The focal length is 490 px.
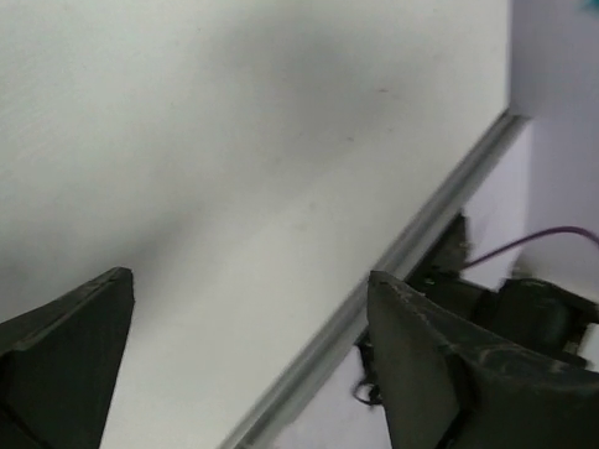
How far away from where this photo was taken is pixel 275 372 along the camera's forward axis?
0.358 metres

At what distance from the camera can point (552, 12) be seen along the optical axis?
0.536 meters

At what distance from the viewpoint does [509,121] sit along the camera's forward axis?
626mm

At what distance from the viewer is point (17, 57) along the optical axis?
6.74 inches

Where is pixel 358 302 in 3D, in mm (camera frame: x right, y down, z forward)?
(51, 68, 430)

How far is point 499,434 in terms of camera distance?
2.61 inches

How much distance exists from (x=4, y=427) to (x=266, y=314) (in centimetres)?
25.7

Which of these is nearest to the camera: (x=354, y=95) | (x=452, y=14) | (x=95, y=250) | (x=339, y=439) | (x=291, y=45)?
(x=95, y=250)

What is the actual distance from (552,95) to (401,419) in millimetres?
592

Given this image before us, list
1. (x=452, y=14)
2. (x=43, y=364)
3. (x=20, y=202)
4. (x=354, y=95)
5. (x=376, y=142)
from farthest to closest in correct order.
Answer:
(x=452, y=14) → (x=376, y=142) → (x=354, y=95) → (x=20, y=202) → (x=43, y=364)

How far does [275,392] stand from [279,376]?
13 mm

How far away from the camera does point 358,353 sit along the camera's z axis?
445mm

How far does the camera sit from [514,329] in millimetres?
413

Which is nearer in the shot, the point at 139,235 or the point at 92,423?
the point at 92,423

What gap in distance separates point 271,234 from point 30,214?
0.152 metres

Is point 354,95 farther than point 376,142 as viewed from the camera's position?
No

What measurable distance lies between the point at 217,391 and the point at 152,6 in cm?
22.9

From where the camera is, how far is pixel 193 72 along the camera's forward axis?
232 millimetres

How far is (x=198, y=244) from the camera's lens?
26.5cm

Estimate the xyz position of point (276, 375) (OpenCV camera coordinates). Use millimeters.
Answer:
(-17, 112, 361)

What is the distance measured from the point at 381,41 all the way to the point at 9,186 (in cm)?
26.3

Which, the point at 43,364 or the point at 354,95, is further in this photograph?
the point at 354,95

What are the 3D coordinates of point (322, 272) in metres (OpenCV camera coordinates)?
(0.017, 0.036, 0.368)
